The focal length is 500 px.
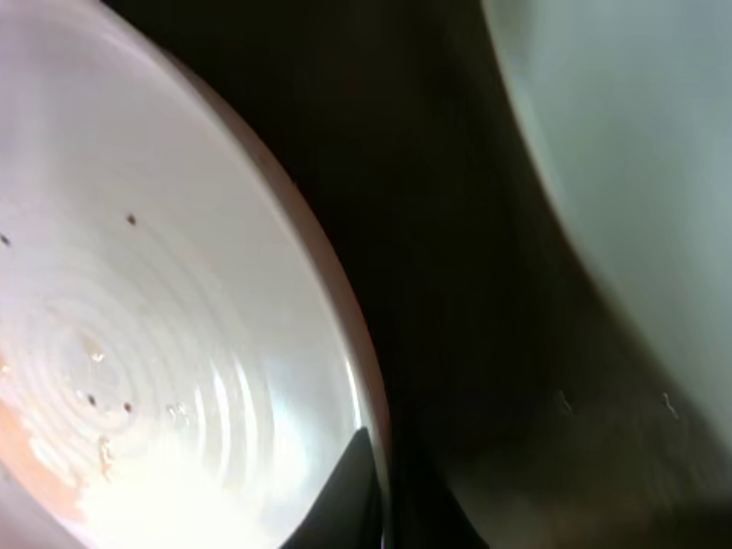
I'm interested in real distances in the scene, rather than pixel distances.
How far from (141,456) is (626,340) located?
12.0cm

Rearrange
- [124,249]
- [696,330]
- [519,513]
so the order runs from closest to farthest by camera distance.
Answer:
[696,330] < [519,513] < [124,249]

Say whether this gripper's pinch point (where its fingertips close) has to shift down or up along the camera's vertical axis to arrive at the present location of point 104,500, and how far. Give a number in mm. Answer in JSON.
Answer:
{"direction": "down", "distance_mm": 30}

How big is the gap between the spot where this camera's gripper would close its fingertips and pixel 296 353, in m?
0.026

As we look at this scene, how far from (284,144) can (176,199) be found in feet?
0.089

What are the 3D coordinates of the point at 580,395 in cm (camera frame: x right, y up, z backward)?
(3.6, -2.0, -8.1)

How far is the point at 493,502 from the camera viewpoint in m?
0.094

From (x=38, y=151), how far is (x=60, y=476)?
96 mm

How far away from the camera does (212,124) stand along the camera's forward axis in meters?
0.093

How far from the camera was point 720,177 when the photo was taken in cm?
6.4

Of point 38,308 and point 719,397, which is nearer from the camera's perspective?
point 719,397

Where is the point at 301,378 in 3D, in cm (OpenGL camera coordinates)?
(-1.3, -2.1, -10.1)

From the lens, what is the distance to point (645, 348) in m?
0.074

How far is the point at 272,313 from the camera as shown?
100mm

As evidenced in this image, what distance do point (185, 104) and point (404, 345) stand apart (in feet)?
0.201

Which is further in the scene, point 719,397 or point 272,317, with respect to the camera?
point 272,317

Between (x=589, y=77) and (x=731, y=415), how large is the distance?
0.179 ft

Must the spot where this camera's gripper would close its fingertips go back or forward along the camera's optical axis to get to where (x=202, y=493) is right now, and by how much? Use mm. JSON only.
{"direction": "forward", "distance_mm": 29}

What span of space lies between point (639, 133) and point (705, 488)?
0.057 metres

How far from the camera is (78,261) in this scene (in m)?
0.121

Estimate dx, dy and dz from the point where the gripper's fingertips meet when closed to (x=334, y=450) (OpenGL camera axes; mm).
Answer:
(-10, -2, -8)

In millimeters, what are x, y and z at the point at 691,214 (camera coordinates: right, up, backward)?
(45, 8, -66)

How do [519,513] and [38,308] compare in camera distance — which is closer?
[519,513]

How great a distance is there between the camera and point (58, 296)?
0.419 ft

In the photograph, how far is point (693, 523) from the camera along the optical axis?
78 mm

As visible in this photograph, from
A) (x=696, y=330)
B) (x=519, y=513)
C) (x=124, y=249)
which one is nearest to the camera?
(x=696, y=330)

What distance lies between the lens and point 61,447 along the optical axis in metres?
0.146
